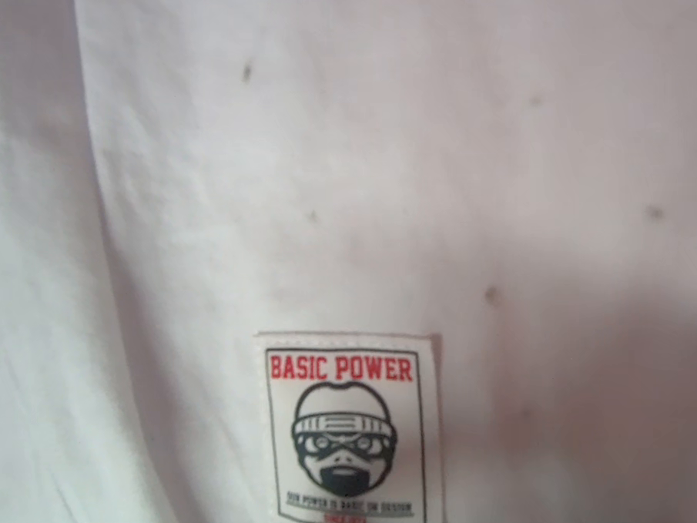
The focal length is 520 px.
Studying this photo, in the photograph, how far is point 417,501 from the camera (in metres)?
0.099

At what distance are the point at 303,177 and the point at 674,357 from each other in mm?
72

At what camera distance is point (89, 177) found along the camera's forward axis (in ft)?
0.382

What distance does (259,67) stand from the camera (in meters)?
0.100

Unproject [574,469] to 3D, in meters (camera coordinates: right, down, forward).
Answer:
(0.041, 0.036, 0.088)

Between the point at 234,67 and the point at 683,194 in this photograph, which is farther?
the point at 234,67

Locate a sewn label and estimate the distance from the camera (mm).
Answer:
(353, 435), 102 mm

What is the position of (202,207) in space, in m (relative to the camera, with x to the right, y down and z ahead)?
(-0.026, -0.009, 0.107)

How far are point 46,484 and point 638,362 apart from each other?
135mm

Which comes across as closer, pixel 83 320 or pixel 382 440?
pixel 382 440

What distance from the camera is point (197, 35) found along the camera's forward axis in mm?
104

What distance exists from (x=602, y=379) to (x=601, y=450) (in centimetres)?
1.3

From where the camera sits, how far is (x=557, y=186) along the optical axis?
8.3cm

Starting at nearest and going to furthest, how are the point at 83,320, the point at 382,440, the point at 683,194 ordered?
the point at 683,194
the point at 382,440
the point at 83,320

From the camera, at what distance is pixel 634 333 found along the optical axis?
8.2 cm

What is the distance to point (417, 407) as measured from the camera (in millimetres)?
97

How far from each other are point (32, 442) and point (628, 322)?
0.135 metres

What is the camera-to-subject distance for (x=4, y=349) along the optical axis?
135mm
